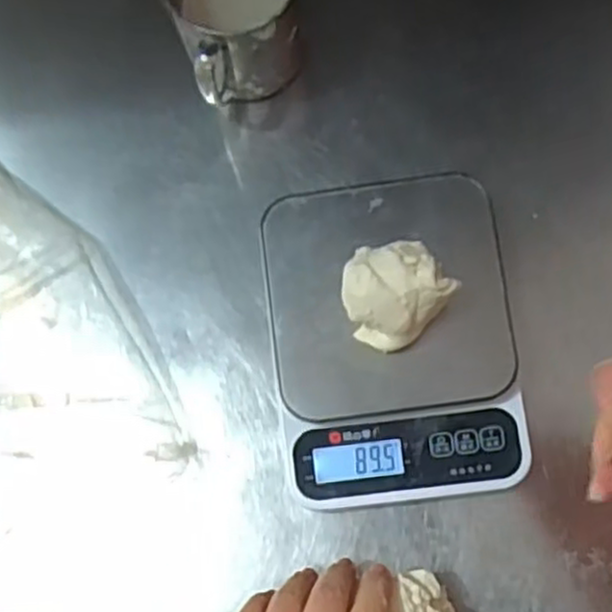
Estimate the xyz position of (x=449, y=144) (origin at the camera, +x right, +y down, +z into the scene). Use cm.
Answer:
(9.6, -10.5, 51.8)

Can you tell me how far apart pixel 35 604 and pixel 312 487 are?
0.626 ft

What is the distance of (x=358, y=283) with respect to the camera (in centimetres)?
41.5

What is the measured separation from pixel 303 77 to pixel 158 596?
0.356 meters

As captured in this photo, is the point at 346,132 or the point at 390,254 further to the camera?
the point at 346,132

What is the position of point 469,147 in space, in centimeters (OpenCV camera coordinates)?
(10.8, -10.3, 51.7)

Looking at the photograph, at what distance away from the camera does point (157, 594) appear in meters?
0.465

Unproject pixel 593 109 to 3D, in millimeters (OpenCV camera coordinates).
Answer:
(194, -131, 526)

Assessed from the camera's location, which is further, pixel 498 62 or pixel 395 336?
pixel 498 62

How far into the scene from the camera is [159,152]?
0.541 meters

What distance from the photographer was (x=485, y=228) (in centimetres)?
45.9

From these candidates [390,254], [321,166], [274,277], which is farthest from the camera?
[321,166]

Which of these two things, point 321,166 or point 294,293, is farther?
point 321,166

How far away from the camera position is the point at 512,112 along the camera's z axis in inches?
20.73

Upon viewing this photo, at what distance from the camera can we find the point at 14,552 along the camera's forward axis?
1.537ft

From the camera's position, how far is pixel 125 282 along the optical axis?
0.513m

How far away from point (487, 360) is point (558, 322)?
0.068m

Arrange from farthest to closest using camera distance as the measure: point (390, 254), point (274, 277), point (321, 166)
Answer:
point (321, 166) → point (274, 277) → point (390, 254)

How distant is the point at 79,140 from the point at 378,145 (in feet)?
0.675

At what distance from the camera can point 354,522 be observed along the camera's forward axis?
0.449 metres

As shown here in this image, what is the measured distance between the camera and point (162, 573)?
18.42 inches

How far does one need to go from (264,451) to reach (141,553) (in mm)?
102

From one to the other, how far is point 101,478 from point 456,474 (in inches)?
8.87
